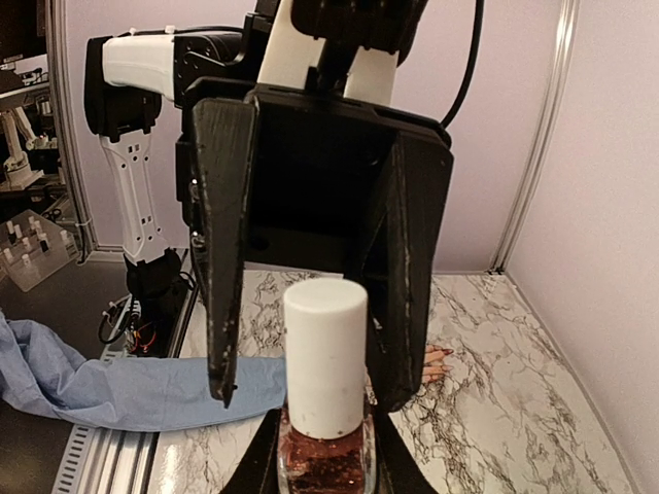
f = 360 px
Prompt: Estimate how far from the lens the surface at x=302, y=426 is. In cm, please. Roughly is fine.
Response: 7 cm.

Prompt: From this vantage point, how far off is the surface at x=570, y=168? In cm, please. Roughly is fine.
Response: 60 cm.

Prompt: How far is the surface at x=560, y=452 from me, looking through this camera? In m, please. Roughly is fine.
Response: 0.39 m.

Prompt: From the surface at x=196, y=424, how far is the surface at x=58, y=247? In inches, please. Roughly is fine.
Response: 21 in.

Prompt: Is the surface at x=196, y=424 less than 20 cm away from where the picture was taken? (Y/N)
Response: N.

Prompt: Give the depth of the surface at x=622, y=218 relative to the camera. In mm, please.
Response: 469 mm.

